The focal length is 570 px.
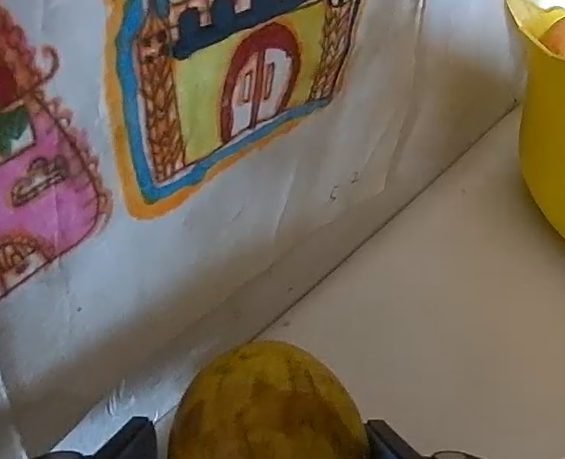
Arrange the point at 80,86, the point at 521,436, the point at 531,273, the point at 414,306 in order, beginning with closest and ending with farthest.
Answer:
the point at 80,86
the point at 521,436
the point at 414,306
the point at 531,273

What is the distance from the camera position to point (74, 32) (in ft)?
0.277

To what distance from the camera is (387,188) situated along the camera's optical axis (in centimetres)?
24.3

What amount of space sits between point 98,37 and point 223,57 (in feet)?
0.109

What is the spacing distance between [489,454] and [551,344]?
6.6 centimetres

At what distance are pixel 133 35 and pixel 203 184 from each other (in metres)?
0.043

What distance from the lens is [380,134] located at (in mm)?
208

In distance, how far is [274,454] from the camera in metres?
0.109

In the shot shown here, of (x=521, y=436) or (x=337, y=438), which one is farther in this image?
(x=521, y=436)

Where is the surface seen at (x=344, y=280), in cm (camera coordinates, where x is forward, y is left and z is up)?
(22.6, -2.5, -2.0)

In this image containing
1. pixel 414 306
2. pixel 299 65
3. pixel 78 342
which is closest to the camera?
pixel 78 342

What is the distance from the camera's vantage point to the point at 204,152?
0.125m

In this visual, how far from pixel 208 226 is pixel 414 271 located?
4.89 inches

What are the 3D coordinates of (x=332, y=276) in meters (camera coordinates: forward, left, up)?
(0.227, -0.020, -0.019)

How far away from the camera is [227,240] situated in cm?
14.7

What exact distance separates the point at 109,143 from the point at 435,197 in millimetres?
210

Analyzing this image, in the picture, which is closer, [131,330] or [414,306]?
[131,330]

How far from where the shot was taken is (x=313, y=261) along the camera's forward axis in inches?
8.19

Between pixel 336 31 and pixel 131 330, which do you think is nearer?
pixel 131 330

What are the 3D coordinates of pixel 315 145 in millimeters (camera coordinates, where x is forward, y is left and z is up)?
(168, -10, 25)

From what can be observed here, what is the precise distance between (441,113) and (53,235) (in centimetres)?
20.9

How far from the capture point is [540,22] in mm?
256

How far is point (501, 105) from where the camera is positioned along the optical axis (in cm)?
34.5
